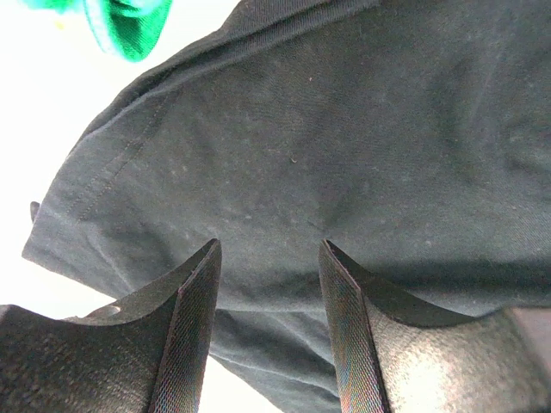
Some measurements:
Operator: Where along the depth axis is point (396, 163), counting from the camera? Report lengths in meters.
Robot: ~0.135 m
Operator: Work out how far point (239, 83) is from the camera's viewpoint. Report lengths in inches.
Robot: ~5.0 in
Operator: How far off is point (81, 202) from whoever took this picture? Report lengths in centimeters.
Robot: ~16.7 cm
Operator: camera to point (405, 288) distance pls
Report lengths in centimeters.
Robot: ~16.9 cm
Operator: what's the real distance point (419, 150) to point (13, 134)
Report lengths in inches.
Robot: ~7.4 in
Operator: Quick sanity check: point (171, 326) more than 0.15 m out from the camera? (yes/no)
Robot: no
